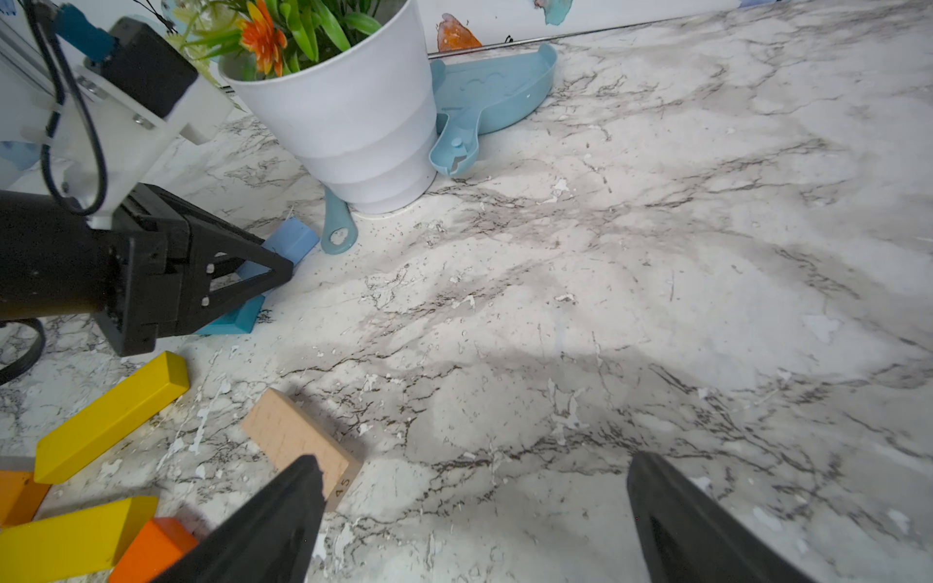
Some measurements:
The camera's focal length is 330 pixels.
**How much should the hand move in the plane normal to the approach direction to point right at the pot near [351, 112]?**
It's 7.0 cm to the left and 8.9 cm up.

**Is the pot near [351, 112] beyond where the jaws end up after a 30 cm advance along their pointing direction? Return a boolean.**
False

